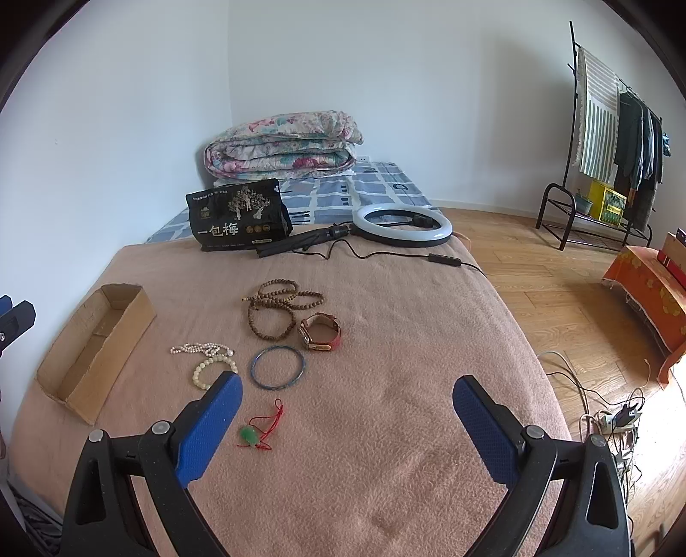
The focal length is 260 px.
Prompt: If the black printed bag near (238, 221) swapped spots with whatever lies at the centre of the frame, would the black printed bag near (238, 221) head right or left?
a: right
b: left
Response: a: right

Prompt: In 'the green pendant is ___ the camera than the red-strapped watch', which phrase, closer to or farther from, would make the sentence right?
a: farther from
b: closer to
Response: b: closer to

